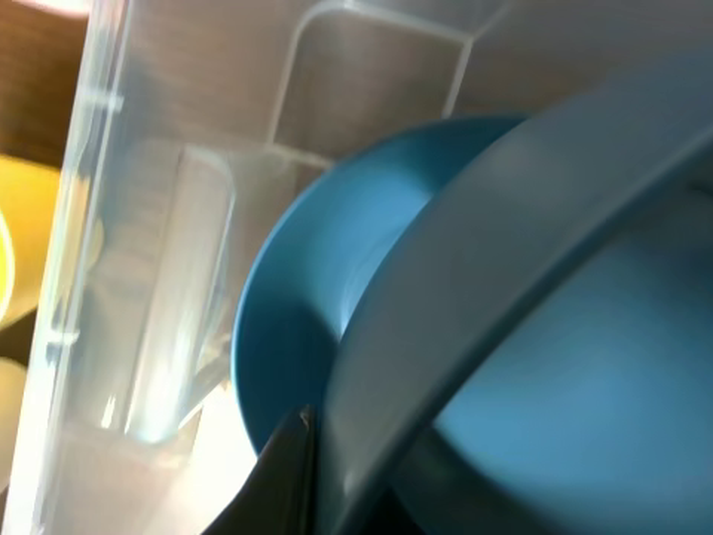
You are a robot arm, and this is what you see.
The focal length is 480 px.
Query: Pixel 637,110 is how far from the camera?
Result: 6.7 centimeters
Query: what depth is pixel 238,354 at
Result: 15.6 centimeters
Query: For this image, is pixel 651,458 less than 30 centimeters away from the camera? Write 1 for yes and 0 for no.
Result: 1
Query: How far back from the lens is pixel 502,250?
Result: 6.6 centimeters
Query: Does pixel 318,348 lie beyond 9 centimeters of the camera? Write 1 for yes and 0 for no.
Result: 1
